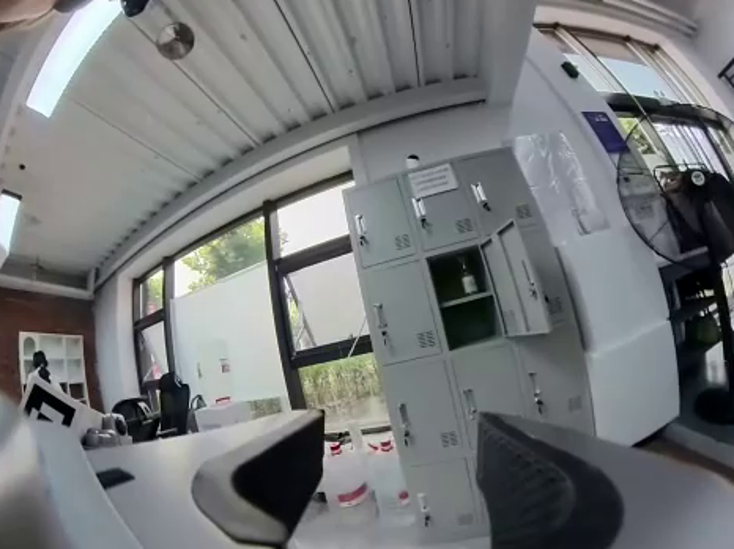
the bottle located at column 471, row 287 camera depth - 109.1 centimetres
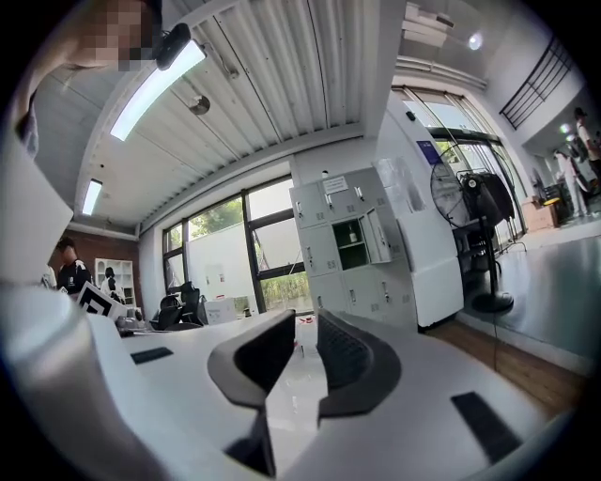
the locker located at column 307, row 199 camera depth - 134.3 centimetres
